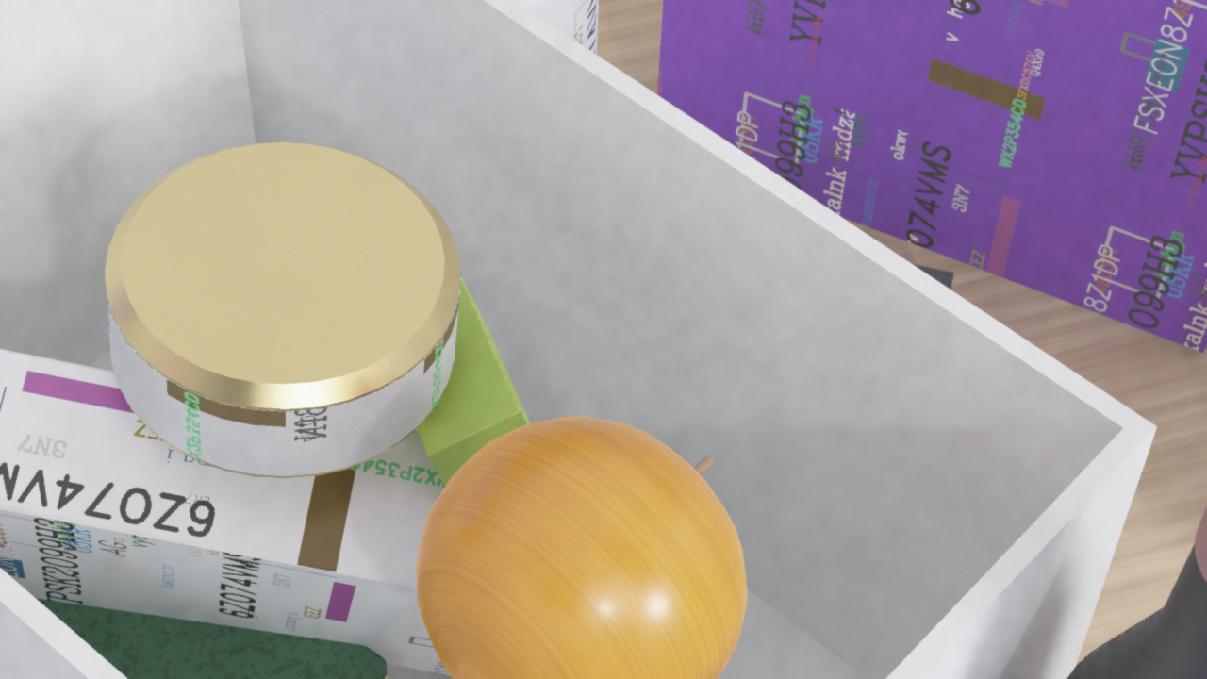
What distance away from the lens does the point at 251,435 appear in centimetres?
59.8

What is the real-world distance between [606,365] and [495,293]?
42 millimetres

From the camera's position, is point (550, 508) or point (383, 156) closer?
point (550, 508)

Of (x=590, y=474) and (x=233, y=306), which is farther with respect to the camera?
(x=233, y=306)

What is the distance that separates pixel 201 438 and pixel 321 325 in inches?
1.53

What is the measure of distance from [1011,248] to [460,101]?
206mm

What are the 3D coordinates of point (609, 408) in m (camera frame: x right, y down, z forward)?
(0.002, 0.020, 0.723)

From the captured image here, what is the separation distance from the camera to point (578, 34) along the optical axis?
739mm

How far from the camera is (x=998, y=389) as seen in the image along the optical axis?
1.926 feet

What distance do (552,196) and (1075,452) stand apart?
0.539 feet

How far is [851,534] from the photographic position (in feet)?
2.207

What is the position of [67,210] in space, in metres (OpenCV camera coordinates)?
(-0.151, -0.036, 0.721)

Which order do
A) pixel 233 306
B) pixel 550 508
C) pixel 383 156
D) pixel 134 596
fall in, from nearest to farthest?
pixel 550 508 → pixel 233 306 → pixel 134 596 → pixel 383 156

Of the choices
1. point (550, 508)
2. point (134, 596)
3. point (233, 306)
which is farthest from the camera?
point (134, 596)

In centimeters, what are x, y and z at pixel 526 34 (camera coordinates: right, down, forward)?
(-1.9, -7.6, 63.4)

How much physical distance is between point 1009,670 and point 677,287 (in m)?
0.136

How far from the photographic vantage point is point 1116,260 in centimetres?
77.8

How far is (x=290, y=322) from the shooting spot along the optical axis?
60.2 centimetres

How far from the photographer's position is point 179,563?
2.097ft

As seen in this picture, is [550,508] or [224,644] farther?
[224,644]

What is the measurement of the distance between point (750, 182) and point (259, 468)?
0.135 metres

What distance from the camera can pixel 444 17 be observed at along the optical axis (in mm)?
656

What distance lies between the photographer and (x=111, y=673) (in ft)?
1.703
